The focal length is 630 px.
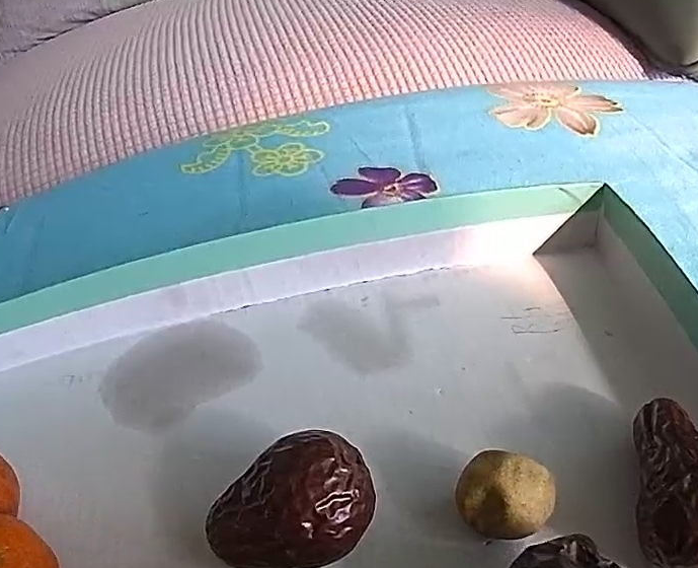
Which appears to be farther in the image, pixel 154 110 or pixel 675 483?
pixel 154 110

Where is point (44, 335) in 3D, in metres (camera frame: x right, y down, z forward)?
(-0.123, 0.016, 0.230)

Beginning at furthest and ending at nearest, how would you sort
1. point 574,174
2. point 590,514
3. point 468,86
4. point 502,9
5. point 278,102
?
point 502,9 → point 278,102 → point 468,86 → point 574,174 → point 590,514

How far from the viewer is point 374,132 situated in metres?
0.337

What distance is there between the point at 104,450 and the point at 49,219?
0.579 feet

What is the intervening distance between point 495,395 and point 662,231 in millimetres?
126

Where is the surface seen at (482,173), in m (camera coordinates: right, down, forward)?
(0.064, -0.056, 0.297)

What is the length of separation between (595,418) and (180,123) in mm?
330

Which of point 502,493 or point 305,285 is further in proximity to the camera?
point 305,285

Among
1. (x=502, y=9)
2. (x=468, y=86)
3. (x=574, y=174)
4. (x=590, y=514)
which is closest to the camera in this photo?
(x=590, y=514)

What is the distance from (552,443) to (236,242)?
13.1 cm

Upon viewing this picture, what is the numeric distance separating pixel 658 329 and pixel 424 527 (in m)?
0.113

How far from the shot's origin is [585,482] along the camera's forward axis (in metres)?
0.168

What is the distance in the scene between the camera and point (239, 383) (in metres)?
0.210

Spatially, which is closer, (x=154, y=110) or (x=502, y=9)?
(x=154, y=110)

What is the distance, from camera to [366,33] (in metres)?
0.460

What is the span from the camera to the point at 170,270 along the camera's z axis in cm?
22.9

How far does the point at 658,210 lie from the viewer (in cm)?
26.7

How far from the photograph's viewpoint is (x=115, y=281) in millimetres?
227

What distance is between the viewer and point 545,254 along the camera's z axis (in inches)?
9.73

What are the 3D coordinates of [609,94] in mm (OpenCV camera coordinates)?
(166, -131, 366)

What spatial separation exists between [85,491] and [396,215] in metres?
0.148

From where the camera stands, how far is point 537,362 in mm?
205
